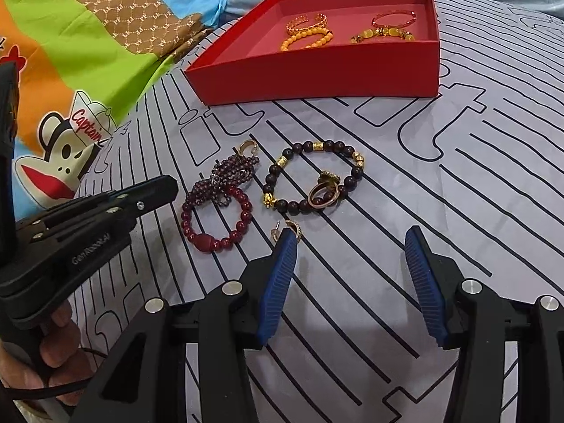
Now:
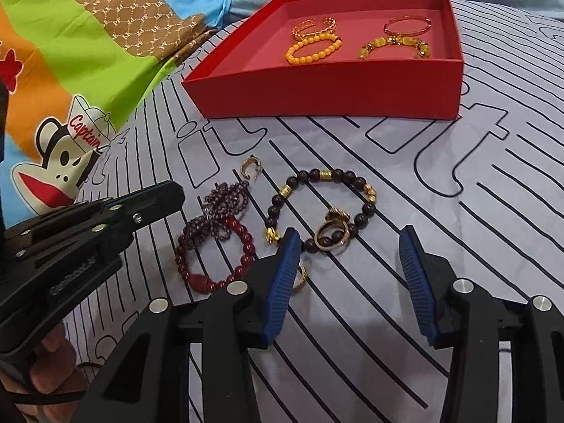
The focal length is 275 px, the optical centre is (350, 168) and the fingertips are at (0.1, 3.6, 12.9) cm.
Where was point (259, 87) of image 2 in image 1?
[257, 72]
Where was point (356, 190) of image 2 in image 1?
[346, 158]
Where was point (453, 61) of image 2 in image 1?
[429, 42]
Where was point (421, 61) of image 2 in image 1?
[400, 43]
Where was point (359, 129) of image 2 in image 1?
[348, 107]
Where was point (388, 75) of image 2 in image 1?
[372, 57]
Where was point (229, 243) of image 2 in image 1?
[229, 210]
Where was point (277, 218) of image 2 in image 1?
[274, 185]
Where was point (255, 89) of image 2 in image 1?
[253, 75]
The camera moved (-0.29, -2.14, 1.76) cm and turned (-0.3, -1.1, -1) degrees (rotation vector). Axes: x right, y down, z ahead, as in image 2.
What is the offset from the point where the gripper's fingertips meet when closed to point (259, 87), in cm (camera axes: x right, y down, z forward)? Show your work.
Same point in image 1: (257, 72)
Lens distortion: too large to triangulate
Depth ≈ 20.0 cm
Right of the camera ≈ -7.1 cm
Down from the camera ≈ -6.3 cm
From the fingertips = (right, down, depth) - fingertips = (-7.1, -6.3, 20.0) - (0.1, 3.6, 12.9) = (-7.2, -9.9, 7.1) cm
Between the fingers? no
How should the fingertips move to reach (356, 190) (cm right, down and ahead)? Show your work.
Same point in image 1: (346, 158)
Lens distortion: small
With the camera's turn undone = (346, 158) rotated by (0.3, 1.1, 1) degrees = (351, 157)
Shift in y = 157 - 190 = -33 px
Pixels from centre = 157 - 168 = -11 px
Depth = (focal length × move down - pixels from centre × move ahead) / shift = (275 × (-2.14) - (-11) × 1.76) / (-33) = (-588.5 - (-19.36)) / (-33) = -569.14 / (-33) = 17.2 cm
Right of the camera = (x - centre x) × depth / focal length = (356 - 350) × 17.2 / 275 = 0.4 cm
Down from the camera = (y - centre y) × depth / focal length = (190 - 168) × 17.2 / 275 = 1.4 cm
From the fingertips = (right, down, depth) - fingertips = (0.4, 1.4, 17.2) - (0.1, 3.6, 12.9) = (0.3, -2.2, 4.3) cm
Between the fingers? no
